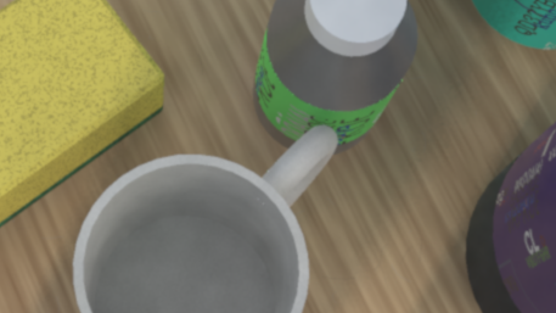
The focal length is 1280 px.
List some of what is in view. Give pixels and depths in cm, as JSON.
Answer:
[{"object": "sponge", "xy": [26, 99], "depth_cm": 43.8}, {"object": "mug", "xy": [196, 270], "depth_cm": 46.6}, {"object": "bottle", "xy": [335, 50], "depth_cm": 40.0}]

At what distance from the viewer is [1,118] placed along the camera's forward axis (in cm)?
43.5

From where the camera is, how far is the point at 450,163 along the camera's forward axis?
19.28 inches

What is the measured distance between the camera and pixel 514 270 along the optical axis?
425 mm

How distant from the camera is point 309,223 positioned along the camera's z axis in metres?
0.479

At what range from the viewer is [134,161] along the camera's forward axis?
47.8 cm

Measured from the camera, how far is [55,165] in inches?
17.47
